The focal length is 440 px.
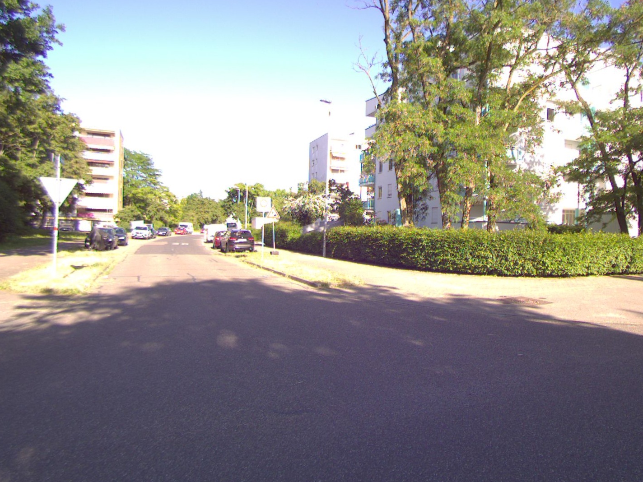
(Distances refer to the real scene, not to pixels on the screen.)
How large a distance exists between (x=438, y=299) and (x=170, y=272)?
913cm

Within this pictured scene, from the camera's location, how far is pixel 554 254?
14857 mm

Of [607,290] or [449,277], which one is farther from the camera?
[449,277]

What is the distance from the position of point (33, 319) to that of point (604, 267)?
17459mm

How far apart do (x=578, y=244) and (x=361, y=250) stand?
376 inches

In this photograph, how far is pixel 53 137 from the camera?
130 ft

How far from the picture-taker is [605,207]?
24728 mm

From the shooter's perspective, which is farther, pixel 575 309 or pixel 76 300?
pixel 76 300

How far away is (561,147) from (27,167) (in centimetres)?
4375

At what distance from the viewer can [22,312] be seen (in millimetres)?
8445

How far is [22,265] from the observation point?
15563mm

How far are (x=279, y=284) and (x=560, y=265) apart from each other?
32.0 feet

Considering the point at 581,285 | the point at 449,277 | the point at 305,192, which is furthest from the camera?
the point at 305,192

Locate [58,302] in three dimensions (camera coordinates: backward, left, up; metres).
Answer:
(-9.57, 5.40, -1.22)

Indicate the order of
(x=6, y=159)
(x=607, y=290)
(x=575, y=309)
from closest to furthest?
(x=575, y=309) < (x=607, y=290) < (x=6, y=159)

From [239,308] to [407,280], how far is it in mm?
6451

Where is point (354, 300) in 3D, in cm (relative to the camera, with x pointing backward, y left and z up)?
(-1004, -77, -129)

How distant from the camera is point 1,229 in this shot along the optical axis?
2674cm

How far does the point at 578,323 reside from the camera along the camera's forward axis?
26.0 ft

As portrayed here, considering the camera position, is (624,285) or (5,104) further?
(5,104)

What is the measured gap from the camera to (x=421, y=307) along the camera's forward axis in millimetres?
9420

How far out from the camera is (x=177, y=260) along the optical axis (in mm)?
20330

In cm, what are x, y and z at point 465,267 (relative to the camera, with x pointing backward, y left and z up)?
(-1577, -522, -93)
